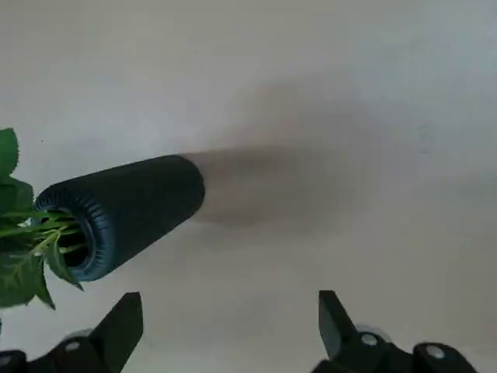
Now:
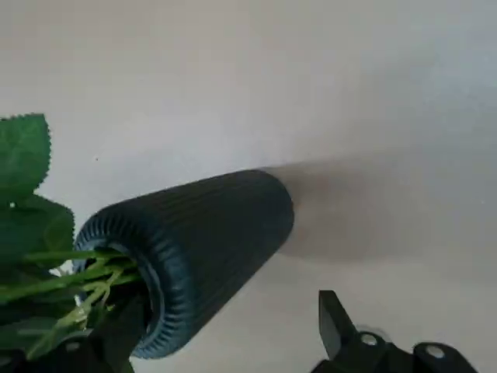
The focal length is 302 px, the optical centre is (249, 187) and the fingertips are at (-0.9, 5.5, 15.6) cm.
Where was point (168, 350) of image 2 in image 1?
[100, 273]
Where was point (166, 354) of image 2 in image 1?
[99, 277]
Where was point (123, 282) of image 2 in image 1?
[69, 233]
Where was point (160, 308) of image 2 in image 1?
[93, 247]
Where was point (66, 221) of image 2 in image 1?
[27, 193]
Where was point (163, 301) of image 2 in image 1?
[95, 243]
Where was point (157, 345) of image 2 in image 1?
[92, 270]
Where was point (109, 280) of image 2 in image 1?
[58, 229]
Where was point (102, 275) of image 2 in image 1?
[54, 227]
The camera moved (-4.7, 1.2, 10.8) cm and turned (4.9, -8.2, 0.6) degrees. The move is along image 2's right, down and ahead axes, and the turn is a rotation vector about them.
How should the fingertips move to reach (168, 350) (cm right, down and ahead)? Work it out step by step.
In image 1: (100, 273)
Lens distortion: small
Without the rotation = (100, 273) rotated by (-4.9, 8.2, -0.6) degrees = (148, 297)
Disparity in y = 297 − 350 = -53 px
Pixels from centre = 297 − 187 = 110 px
Depth = (focal length × move down − pixels from centre × move ahead) / disparity = (302 × 1.2 − 110 × 10.8) / (-53) = (362.4 − 1188) / (-53) = -825.6 / (-53) = 15.6 cm
Right of the camera = (x − centre x) × depth / focal length = (168 − 249) × 15.6 / 302 = -4.2 cm
Down from the camera = (y − centre y) × depth / focal length = (350 − 187) × 15.6 / 302 = 8.4 cm
Offset = (right, down, depth) − fingertips = (-4.2, 8.4, 15.6) − (-0.9, 5.5, 15.6) = (-3.3, 2.9, 0.0) cm
Would the fingertips close on that exact spot? no
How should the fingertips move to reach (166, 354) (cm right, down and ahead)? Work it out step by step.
In image 1: (99, 277)
Lens distortion: small
Without the rotation = (99, 277) rotated by (-4.9, 8.2, -0.6) degrees = (147, 301)
Disparity in y = 301 − 354 = -53 px
Pixels from centre = 301 − 187 = 114 px
Depth = (focal length × move down − pixels from centre × move ahead) / disparity = (302 × 1.2 − 114 × 10.8) / (-53) = (362.4 − 1231.2) / (-53) = -868.8 / (-53) = 16.4 cm
Right of the camera ≈ -4.6 cm
Down from the camera ≈ 9.2 cm
Offset = (right, down, depth) − fingertips = (-4.6, 9.2, 16.4) − (-0.9, 5.5, 15.6) = (-3.7, 3.7, 0.8) cm
Would the fingertips close on that exact spot? no
